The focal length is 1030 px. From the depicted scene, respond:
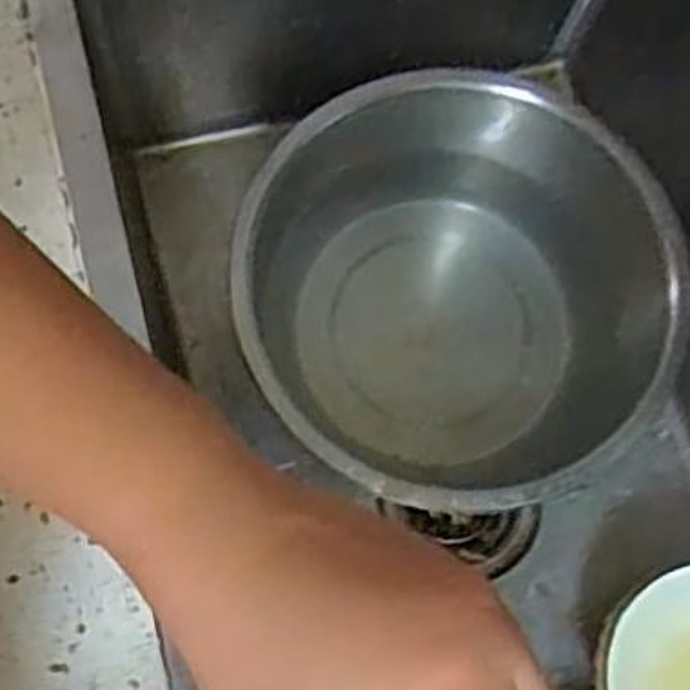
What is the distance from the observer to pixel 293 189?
0.665 m

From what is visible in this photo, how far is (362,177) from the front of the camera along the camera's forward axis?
714mm

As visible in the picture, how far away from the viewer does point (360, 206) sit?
0.723 meters

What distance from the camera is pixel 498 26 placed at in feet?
2.374

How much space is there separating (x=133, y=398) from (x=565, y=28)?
0.567 m

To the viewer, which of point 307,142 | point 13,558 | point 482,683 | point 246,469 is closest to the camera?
point 482,683

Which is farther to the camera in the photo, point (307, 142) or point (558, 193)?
point (558, 193)

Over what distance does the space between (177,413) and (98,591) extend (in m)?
0.250

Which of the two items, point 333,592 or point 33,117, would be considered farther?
point 33,117

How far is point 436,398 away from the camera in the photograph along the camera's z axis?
0.697 meters

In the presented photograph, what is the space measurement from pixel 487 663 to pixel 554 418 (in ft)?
1.553

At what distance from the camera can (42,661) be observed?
469 millimetres

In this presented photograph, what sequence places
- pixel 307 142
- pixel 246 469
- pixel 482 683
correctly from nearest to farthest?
pixel 482 683 < pixel 246 469 < pixel 307 142

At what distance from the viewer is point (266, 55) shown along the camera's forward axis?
27.33 inches

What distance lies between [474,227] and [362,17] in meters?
0.161

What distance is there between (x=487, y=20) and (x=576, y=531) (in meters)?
0.352

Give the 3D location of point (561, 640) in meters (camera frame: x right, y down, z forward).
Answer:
(0.143, 0.195, 0.679)

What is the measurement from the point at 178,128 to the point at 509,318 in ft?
0.886

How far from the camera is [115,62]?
0.660 meters

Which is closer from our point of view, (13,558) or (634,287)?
(13,558)

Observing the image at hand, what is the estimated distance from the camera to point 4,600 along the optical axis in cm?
47.7

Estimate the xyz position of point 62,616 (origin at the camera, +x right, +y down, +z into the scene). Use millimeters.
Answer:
(-135, 129, 476)

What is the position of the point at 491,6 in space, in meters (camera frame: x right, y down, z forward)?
(0.097, -0.225, 0.704)
